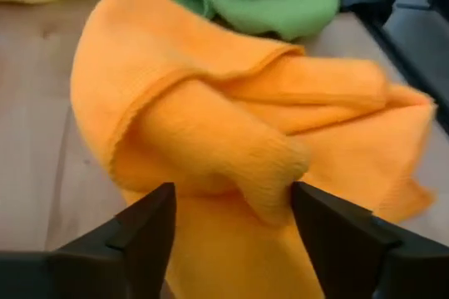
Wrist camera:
**Question:** Compute the up-down displacement of the green towel located at column 293, row 17 from the gripper's pointing axis in the gripper's own frame.
**Answer:** up: 81 mm

**Question:** How far must the jaws travel forward to reach the level of the green towel located at column 293, row 17?
**Answer:** 117 mm

**Question:** With respect to the gripper, is the green towel located at column 293, row 17 located on the left or on the right?
**Answer:** right

